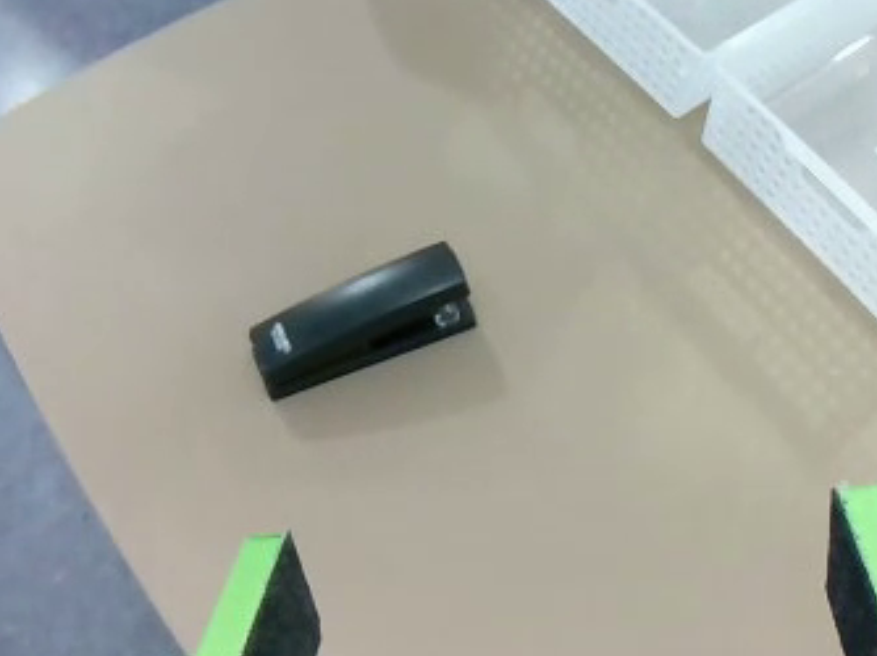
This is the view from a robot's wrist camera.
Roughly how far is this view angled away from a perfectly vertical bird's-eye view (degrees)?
27°
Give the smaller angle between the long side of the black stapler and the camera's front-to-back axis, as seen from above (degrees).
61°
